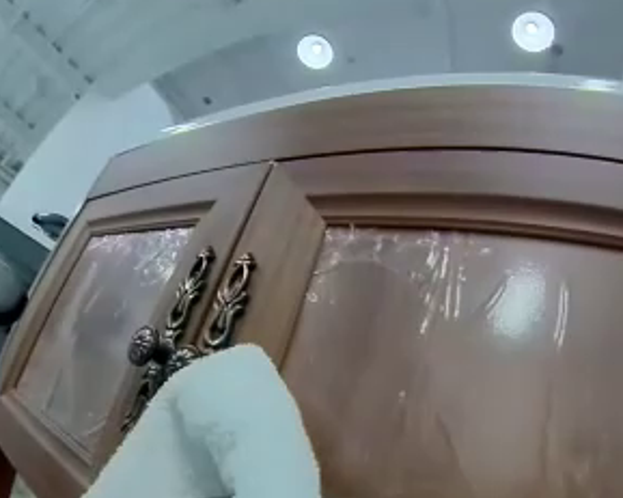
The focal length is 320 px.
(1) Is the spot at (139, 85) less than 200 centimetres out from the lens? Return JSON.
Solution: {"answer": false}
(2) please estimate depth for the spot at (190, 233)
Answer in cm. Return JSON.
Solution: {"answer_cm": 25.0}
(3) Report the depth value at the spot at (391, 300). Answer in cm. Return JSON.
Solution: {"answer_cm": 15.5}
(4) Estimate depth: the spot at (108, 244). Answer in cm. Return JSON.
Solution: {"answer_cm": 29.8}
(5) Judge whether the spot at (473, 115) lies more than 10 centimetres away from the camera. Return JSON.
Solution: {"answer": true}
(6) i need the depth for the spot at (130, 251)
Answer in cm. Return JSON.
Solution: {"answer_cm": 27.4}
